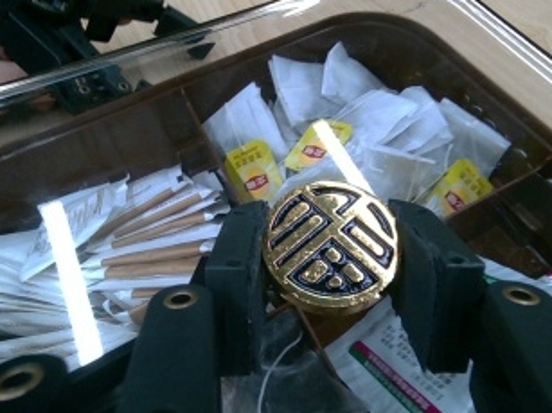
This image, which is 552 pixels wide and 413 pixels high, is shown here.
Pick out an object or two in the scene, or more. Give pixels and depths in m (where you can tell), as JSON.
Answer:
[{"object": "round gold knob", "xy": [329, 246], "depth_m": 0.088}, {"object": "clear lid", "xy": [135, 72]}]

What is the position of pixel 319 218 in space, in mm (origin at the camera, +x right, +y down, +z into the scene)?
(10, 3, 92)

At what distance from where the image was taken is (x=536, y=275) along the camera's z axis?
0.182 metres

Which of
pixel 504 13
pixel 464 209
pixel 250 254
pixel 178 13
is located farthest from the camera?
pixel 504 13

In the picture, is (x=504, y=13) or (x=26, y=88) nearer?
(x=26, y=88)

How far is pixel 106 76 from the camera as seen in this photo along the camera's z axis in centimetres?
21.0

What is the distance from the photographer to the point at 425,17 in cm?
30.2

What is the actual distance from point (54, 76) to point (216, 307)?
191mm

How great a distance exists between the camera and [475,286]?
0.070 meters

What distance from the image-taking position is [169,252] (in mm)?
167

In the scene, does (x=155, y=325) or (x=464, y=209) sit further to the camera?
(x=464, y=209)

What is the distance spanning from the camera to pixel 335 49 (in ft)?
0.719

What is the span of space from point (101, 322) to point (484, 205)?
0.162 meters

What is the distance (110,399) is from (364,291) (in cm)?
5.1

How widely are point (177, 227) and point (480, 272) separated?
5.47 inches

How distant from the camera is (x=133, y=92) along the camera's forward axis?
0.198 m

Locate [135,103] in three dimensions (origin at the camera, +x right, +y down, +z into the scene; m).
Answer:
(-0.070, -0.052, 0.198)

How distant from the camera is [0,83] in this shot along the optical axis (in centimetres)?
22.3
